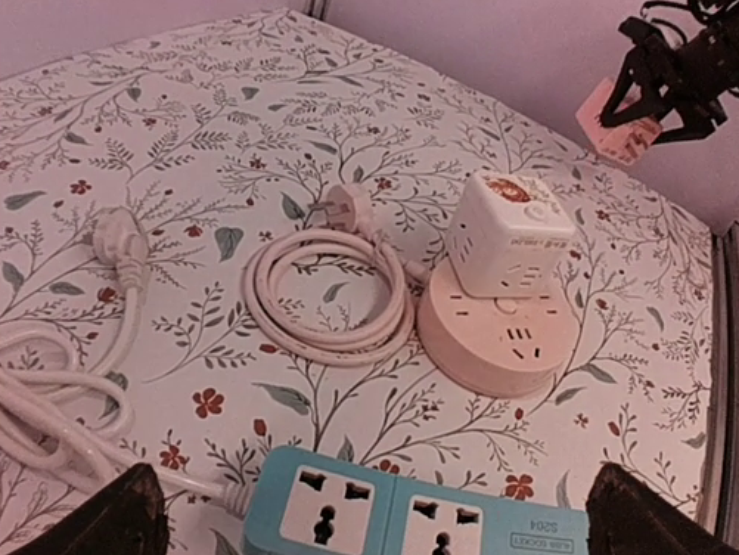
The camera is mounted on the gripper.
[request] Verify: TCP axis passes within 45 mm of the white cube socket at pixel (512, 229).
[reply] no
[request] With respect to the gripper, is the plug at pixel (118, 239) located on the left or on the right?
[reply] left
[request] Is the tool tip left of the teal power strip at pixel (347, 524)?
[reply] no
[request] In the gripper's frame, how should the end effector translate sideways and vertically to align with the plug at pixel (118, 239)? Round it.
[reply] left by 15 cm, then down by 2 cm
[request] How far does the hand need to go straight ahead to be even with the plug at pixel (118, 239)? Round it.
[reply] 18 cm
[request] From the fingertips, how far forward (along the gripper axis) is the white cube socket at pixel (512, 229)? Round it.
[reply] 18 cm
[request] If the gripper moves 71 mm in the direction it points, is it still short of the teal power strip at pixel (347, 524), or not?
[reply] no
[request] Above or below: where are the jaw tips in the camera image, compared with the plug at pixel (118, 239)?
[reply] below
